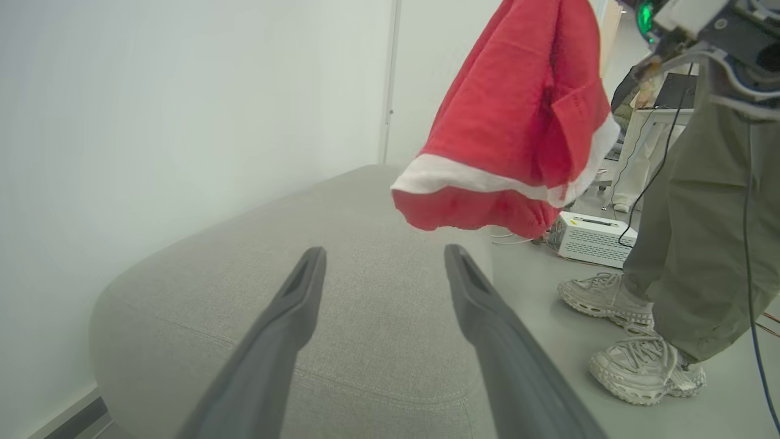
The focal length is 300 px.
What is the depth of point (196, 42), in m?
0.570
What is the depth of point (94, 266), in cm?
49.8
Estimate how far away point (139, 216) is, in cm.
55.7
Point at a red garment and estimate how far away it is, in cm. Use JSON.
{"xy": [504, 165], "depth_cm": 20.3}
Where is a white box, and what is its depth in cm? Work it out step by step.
Location: (583, 235)
Edges: (585, 261), (594, 216)
Apparent span = sqrt((594 - 585)**2 + (261 - 216)**2) = 46 px
Physical span ~ 19.9 cm
Depth = focal length * physical span / apparent span = 300 * 19.9 / 46 = 129.8 cm
